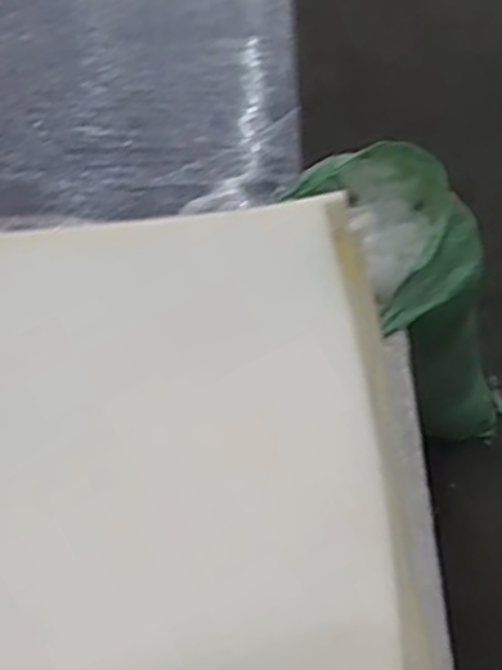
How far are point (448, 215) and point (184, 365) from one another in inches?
16.63

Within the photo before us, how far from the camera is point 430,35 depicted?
89.56 inches

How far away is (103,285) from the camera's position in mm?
781

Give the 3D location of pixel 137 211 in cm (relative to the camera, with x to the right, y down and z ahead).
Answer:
(-14.1, -15.1, 102.8)

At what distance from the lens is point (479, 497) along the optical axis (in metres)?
1.495

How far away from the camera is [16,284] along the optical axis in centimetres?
76.2

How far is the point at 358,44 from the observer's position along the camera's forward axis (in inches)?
91.71

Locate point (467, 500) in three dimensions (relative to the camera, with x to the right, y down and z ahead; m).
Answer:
(0.383, 0.292, 1.489)

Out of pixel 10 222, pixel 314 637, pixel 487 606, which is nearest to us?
pixel 314 637

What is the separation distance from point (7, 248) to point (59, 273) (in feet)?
0.175

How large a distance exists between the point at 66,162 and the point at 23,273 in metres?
0.340

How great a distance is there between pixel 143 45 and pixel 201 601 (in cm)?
79.6

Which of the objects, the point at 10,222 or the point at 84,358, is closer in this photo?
the point at 84,358

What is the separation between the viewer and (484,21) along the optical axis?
7.271 feet

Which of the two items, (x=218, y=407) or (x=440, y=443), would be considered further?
(x=440, y=443)

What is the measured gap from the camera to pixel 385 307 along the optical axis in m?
0.928

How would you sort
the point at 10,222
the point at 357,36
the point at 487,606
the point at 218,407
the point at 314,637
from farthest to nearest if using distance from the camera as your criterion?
1. the point at 357,36
2. the point at 487,606
3. the point at 10,222
4. the point at 218,407
5. the point at 314,637

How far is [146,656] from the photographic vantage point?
0.665 meters

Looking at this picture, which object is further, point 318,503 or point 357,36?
point 357,36

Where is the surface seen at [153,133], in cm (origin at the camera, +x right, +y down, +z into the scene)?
(-12.7, -26.2, 108.7)

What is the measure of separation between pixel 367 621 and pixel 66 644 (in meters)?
0.240

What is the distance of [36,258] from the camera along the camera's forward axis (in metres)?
0.773

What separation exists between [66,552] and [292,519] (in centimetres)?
19.2
